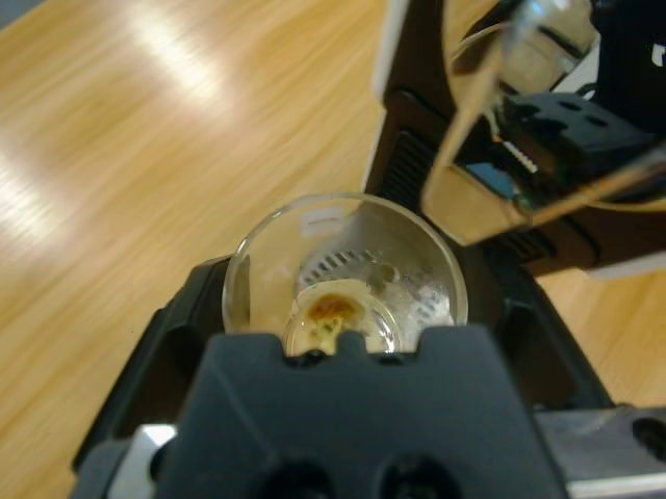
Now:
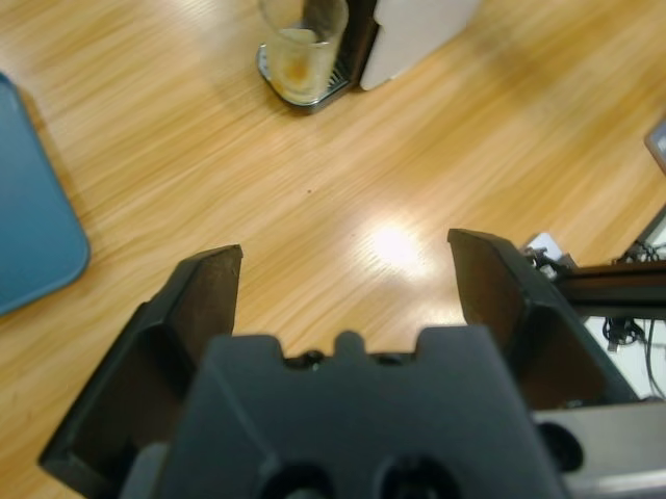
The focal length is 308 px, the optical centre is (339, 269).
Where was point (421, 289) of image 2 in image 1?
out of view
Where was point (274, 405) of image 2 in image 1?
on the gripper
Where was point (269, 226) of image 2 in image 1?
out of view
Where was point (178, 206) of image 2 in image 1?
out of view
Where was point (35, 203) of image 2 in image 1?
out of view
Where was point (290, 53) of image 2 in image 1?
hidden
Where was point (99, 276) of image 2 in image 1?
out of view
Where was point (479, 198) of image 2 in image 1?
out of view
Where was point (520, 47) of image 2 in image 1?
out of view
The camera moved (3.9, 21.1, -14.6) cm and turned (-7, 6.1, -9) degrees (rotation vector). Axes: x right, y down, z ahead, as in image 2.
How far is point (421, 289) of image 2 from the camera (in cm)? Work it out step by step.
Same point in image 1: out of view, so can't triangulate
Estimated depth ≈ 36.5 cm
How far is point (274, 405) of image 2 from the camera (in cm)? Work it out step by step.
Same point in image 1: it moves with the camera, so can't triangulate
Estimated depth ≈ 4.7 cm
